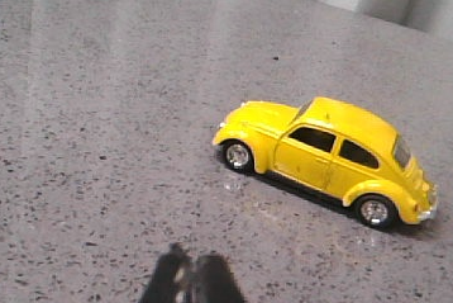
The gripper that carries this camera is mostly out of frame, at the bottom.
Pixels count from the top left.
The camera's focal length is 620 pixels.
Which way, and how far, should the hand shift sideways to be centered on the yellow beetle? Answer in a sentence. Measured left/right from the fingertips, the yellow beetle sits 2.6 inches to the right.
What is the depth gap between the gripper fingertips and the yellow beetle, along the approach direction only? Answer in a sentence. The remaining forward travel before the fingers are even with the yellow beetle is 6.4 inches.
